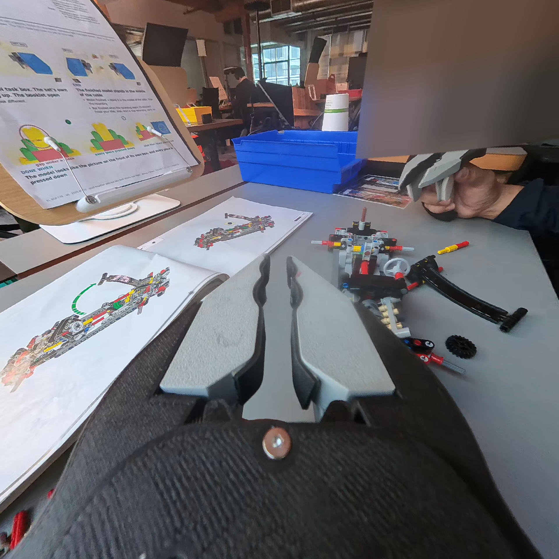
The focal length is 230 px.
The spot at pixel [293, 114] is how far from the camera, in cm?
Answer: roughly 91.0 centimeters
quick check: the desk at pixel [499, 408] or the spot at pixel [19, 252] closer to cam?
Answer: the desk at pixel [499, 408]
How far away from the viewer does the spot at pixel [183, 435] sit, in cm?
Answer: roughly 5.1 centimeters
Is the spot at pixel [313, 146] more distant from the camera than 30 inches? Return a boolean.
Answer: false
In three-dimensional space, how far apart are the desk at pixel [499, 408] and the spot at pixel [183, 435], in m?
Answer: roughly 0.218 meters
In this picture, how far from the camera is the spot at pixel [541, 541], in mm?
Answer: roughly 117 millimeters
